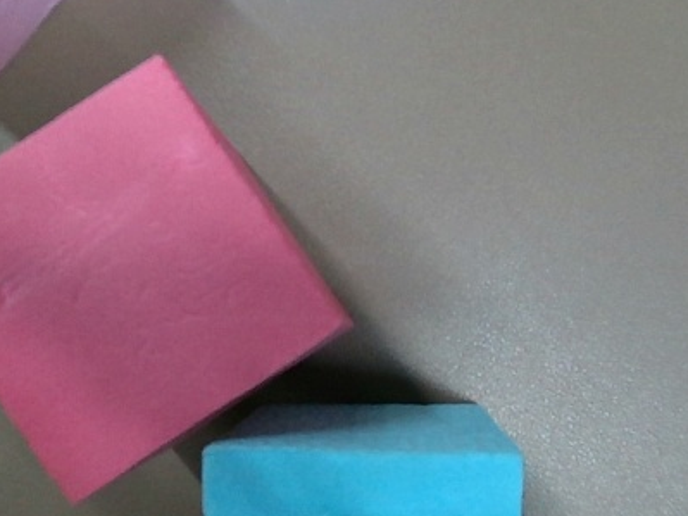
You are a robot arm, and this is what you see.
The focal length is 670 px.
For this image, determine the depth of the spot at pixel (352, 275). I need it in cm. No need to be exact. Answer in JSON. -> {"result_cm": 18}
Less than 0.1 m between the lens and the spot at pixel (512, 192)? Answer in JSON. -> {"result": false}
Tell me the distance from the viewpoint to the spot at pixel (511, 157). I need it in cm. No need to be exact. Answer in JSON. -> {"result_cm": 18}
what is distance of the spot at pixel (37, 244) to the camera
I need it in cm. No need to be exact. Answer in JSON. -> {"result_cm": 12}
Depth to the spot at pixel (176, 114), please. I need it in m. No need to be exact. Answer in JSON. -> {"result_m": 0.12}
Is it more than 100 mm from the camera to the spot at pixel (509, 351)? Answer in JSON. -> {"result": true}
